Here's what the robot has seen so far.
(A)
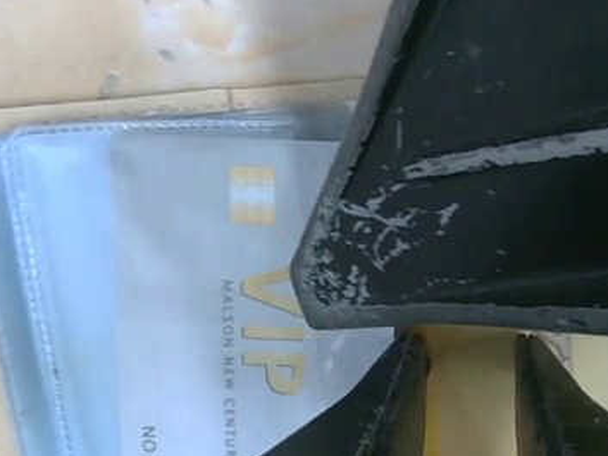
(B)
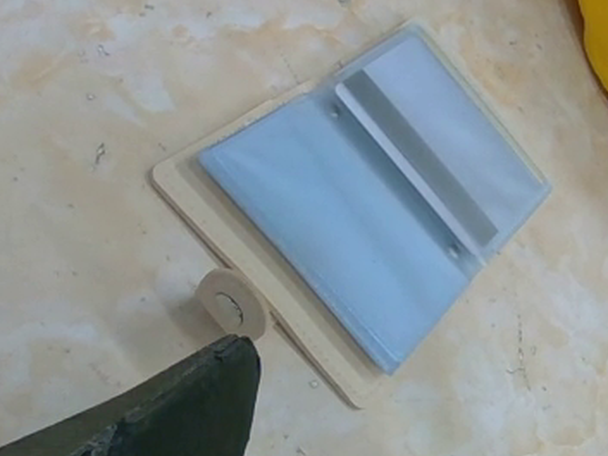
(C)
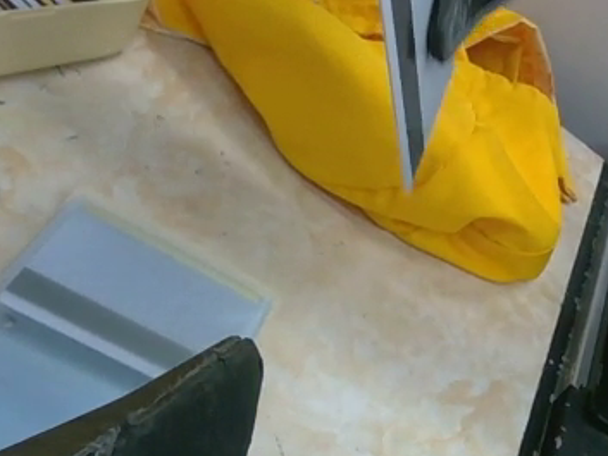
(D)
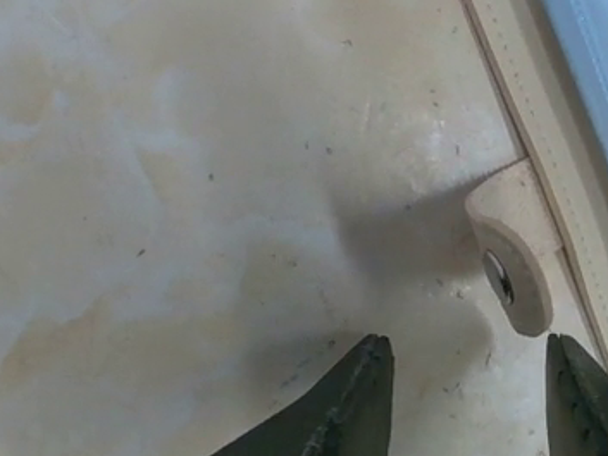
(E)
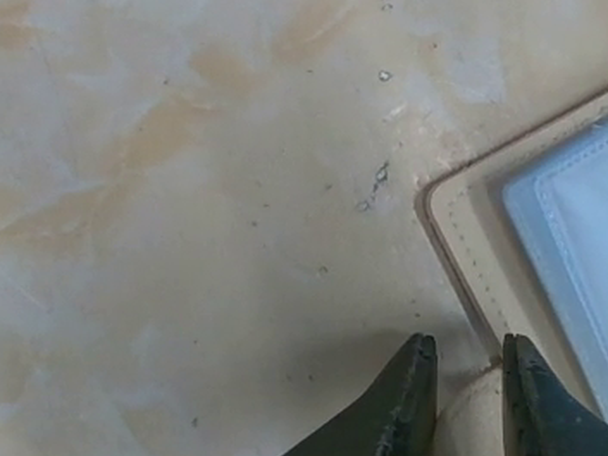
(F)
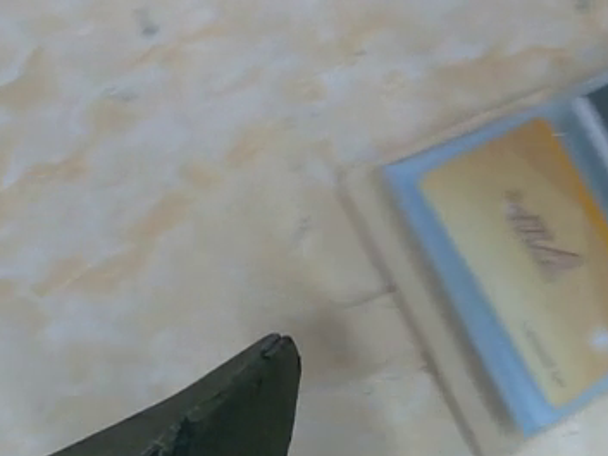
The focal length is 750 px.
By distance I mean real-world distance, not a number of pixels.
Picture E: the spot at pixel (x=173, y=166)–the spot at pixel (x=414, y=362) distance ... 5.7 centimeters
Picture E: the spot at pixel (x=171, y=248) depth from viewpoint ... 14.3 centimeters
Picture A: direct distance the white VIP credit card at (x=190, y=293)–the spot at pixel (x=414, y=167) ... 6.3 centimeters
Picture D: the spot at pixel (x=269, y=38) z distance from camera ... 14.6 centimeters
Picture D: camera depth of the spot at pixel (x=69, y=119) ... 14.0 centimeters
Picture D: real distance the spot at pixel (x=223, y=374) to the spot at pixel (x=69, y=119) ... 5.3 centimeters
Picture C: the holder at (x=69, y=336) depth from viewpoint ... 30.4 centimeters
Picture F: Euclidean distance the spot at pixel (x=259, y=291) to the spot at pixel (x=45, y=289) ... 5.9 centimeters
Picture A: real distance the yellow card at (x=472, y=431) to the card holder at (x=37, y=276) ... 9.0 centimeters
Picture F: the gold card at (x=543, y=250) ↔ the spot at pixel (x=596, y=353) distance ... 3.8 centimeters
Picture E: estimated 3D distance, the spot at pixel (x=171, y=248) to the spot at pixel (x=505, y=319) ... 6.8 centimeters
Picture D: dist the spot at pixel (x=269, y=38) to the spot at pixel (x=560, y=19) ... 6.0 centimeters
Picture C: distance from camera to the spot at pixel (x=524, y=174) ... 44.0 centimeters
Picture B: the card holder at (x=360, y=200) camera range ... 27.5 centimeters
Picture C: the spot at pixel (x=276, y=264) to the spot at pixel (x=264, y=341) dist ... 5.1 centimeters
